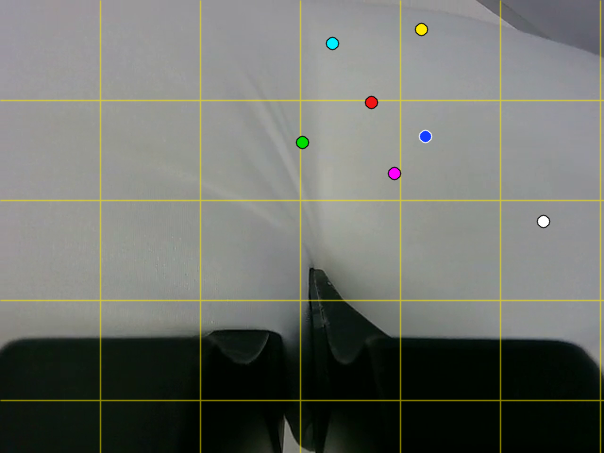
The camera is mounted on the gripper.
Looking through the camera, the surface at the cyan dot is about 7.8 inches away.
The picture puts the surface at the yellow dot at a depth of 8.4 inches.
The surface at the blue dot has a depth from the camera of 8.2 inches.
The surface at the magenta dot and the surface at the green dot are 2.1 inches apart.
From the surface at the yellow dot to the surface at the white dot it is 5.2 inches.
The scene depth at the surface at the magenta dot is 8.0 inches.
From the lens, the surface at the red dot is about 7.9 inches away.
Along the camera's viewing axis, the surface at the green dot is 7.5 inches out.
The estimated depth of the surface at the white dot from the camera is 8.4 inches.
